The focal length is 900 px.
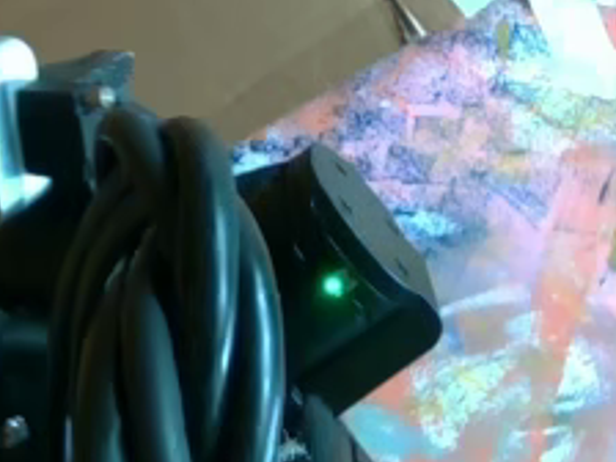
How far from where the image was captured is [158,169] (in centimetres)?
8.6

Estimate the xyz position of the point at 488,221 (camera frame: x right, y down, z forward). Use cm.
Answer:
(18.1, -1.0, 95.4)

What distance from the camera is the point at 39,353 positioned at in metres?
0.18

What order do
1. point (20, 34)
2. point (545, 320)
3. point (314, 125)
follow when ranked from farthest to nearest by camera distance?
point (545, 320) > point (314, 125) > point (20, 34)

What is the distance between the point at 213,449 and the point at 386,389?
1.00 meters

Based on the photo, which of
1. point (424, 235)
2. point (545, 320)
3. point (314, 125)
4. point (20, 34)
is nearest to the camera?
point (20, 34)

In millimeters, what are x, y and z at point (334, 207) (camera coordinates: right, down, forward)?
(7, -7, 260)

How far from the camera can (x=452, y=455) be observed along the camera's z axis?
1.12 metres

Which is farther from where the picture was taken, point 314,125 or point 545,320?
point 545,320

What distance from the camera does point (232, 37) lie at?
2.670 ft

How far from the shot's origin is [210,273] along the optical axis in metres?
0.08

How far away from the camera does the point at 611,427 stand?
1.10 meters

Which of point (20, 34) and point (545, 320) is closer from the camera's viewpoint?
point (20, 34)

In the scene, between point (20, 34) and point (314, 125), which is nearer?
point (20, 34)

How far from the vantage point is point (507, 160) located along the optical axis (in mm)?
919

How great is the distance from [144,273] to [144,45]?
0.76m

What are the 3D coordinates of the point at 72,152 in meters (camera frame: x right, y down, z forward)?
(-0.054, -0.018, 0.200)

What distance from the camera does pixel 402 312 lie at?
0.28m

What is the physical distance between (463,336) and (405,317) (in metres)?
0.77

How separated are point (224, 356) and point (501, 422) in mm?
1058

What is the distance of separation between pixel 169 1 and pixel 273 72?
0.385 ft

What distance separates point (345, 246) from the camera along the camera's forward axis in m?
0.26

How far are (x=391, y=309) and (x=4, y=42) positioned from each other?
0.450 feet
